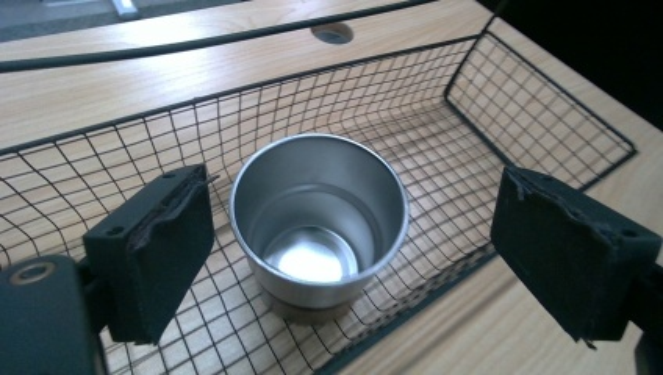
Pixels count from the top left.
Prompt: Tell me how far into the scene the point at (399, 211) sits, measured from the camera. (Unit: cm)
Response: Roughly 15.7 cm.

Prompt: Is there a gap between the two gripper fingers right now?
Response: Yes, they're open.

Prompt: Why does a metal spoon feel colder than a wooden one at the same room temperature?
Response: Metal conducts heat away from your hand faster than wood does.

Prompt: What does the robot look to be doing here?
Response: Picking up or placing a cup.

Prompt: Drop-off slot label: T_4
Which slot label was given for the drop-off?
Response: The drop-off slot label is T_4.

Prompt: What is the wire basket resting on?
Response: A light wooden tabletop.

